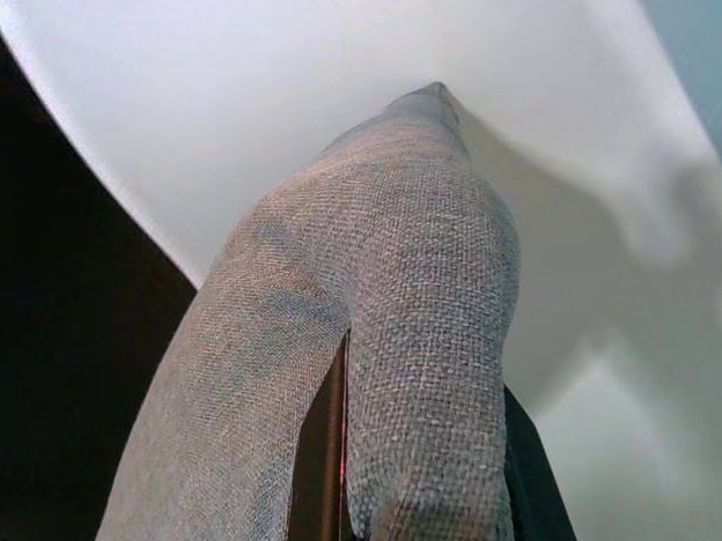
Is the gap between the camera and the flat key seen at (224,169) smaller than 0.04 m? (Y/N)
The camera can't see the flat key from here.
